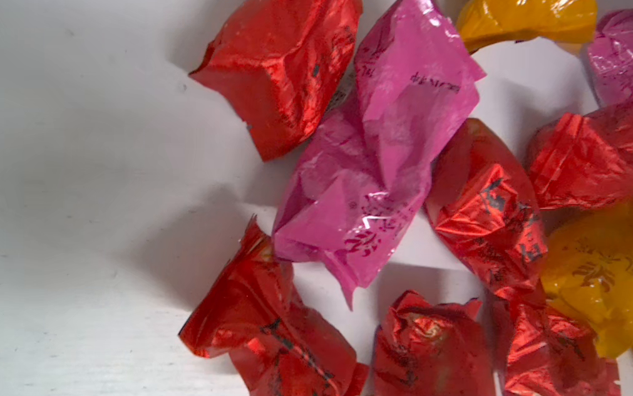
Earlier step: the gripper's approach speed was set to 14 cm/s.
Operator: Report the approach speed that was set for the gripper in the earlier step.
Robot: The gripper's approach speed was set to 14 cm/s.
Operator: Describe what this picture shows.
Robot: Several shiny, crinkled wrapped items in red, pink and yellow-orange lie on a white surface, mostly toward the right side.
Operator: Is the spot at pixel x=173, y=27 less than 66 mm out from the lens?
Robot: No.
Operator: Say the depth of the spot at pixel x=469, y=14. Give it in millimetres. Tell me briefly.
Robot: Maybe 224 mm.
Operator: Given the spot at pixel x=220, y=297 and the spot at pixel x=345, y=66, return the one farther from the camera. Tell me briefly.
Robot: The spot at pixel x=345, y=66 is the more distant one.
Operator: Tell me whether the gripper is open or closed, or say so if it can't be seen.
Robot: No gripper is visible.
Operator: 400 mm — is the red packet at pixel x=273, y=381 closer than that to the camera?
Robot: Yes.
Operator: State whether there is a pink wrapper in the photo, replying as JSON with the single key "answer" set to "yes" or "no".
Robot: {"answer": "yes"}
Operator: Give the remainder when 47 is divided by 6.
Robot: The remainder is 5.
